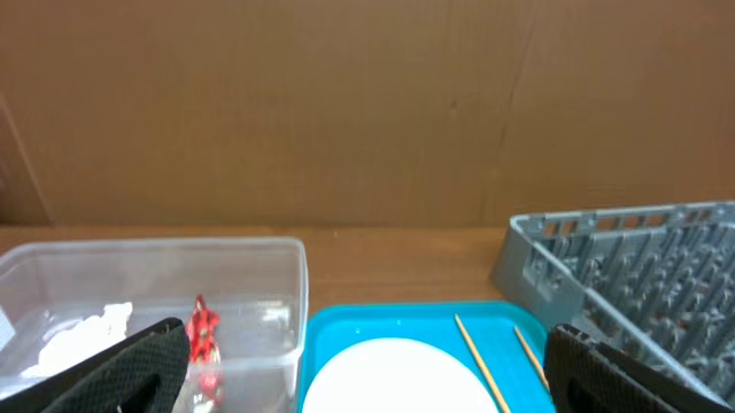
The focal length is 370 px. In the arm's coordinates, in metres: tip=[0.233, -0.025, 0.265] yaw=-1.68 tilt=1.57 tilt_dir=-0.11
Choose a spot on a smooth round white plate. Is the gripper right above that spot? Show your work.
Smooth round white plate: pixel (392, 374)
Going straight down, the gripper lands: below the image
Gap right in the image ≈ 0.049 m
Gap up in the image ≈ 0.214 m
Image right, in the arm's axes = (cos(yaw), sin(yaw)) = (cos(-1.68), sin(-1.68)) = (-0.109, -0.994)
Image up, in the arm's axes = (-sin(yaw), cos(yaw)) = (0.994, -0.109)
Move = gap right × image right + gap up × image up = 0.049 × (-0.109, -0.994) + 0.214 × (0.994, -0.109) = (0.207, -0.072) m
New position = tip + move = (0.233, -0.025) + (0.207, -0.072) = (0.440, -0.097) m
Distance to move = √(0.207² + (-0.072)²) = 0.219 m
Lined up (within 0.02 m)? 0.219 ≥ 0.02, so no
